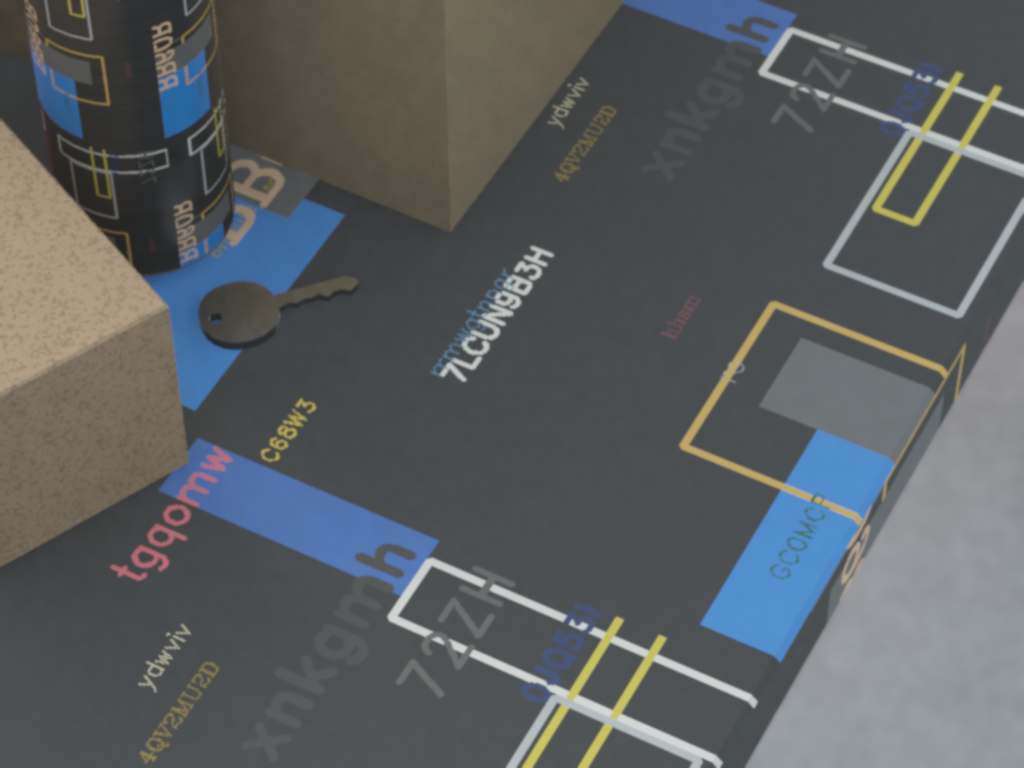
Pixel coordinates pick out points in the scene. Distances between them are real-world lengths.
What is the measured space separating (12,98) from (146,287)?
0.166 meters

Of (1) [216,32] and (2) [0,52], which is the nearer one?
(1) [216,32]

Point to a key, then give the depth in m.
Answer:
(258, 310), 0.944 m

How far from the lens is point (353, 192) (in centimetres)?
97.8

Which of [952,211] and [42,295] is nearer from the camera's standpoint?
[42,295]

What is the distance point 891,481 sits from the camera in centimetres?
91.8

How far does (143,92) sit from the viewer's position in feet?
2.934

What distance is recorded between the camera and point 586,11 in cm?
100.3

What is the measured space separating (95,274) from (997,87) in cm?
30.7

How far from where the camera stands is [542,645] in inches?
34.31

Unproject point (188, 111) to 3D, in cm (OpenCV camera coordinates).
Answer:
(-9.2, -7.7, 90.9)

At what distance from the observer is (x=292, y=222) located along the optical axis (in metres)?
0.971

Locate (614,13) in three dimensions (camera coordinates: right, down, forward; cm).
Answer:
(3.3, -11.9, 102.8)

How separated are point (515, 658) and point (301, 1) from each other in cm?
20.3

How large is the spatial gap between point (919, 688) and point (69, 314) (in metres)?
1.071

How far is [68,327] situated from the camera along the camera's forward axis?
2.801ft

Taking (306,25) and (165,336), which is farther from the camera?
(306,25)

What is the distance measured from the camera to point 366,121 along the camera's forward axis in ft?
3.118
